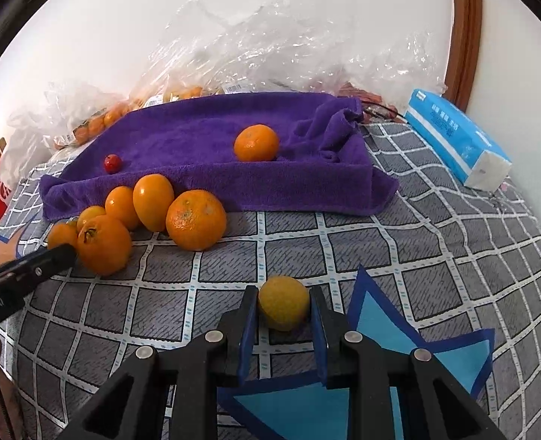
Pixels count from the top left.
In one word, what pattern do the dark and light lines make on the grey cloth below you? Checked
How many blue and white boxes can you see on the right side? One
From this vantage point, how far off is the blue tissue pack near (x=455, y=140)? Reply in plain English. The blue tissue pack near (x=455, y=140) appears at a camera distance of 19.1 cm.
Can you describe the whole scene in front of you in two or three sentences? My black gripper fingers are around a round orange fruit above a grey cloth. Behind it is a purple tray, with more orange fruits at its left end and a blue and white box to its right. Crumpled clear plastic lies at the back.
